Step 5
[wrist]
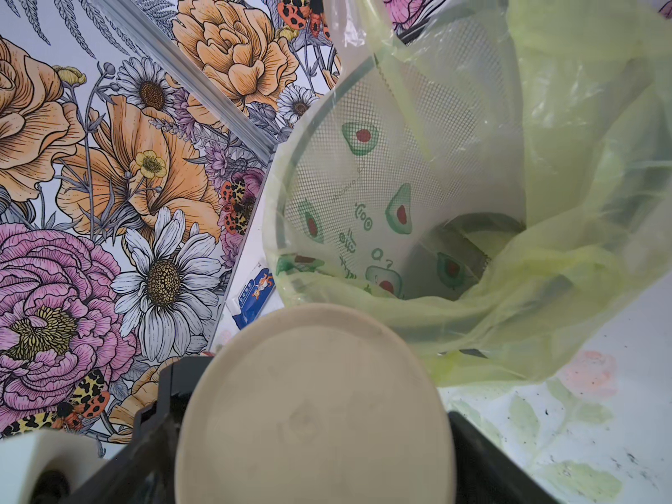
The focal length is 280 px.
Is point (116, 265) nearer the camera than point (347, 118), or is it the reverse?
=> point (347, 118)
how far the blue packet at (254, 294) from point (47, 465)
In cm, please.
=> 52.3
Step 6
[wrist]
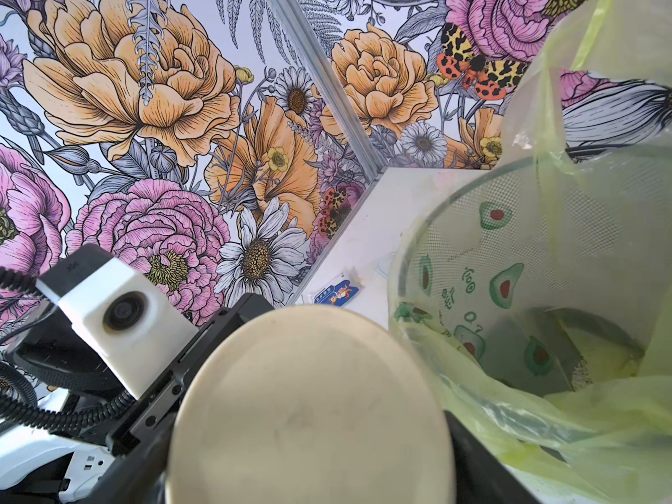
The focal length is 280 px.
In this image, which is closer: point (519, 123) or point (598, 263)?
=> point (519, 123)
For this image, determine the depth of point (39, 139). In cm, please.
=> 42.5
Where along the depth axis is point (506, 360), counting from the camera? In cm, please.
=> 39.9
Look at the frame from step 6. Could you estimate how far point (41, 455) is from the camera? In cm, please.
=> 24.5
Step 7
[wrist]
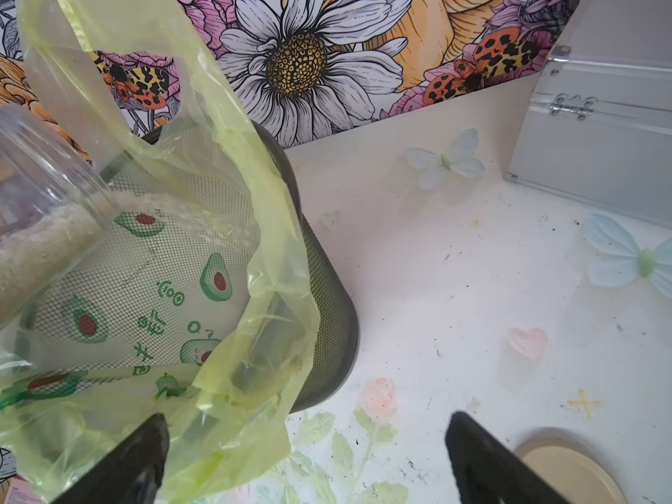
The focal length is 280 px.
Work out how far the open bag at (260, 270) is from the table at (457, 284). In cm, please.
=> 31.0
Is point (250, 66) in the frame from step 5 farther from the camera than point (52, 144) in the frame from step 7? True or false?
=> True.
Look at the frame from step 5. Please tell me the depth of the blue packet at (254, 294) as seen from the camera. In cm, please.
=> 58.3
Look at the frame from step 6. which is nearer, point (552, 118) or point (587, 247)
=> point (552, 118)
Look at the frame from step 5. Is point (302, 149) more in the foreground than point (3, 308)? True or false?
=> True.
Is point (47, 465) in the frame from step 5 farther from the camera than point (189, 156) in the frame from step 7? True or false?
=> False.
